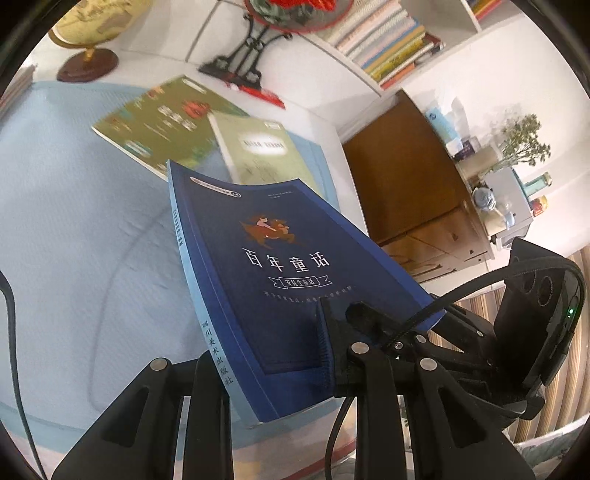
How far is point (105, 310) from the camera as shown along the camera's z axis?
0.15m

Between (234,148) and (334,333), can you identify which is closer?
(334,333)

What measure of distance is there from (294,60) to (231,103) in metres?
0.20

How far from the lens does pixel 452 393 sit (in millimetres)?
48

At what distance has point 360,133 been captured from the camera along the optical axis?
0.61 meters

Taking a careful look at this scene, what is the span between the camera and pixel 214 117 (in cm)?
30.6

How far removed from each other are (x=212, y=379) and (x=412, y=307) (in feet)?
0.46

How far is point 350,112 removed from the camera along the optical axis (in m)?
0.56

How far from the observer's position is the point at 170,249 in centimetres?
21.5

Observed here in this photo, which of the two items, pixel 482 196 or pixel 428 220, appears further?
pixel 482 196

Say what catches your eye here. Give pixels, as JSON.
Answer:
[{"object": "blue book", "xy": [280, 281]}, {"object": "light blue mat", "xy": [74, 229]}]

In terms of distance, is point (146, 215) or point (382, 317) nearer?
point (382, 317)

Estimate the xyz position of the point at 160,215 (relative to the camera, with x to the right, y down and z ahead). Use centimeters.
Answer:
(-14.6, -3.4, 21.9)

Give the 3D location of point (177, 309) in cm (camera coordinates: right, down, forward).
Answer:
(-11.4, 6.3, 19.8)

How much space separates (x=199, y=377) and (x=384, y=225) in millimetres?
527

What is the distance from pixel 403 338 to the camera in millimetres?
112

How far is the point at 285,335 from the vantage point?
0.11m

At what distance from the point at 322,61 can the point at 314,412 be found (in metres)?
0.67
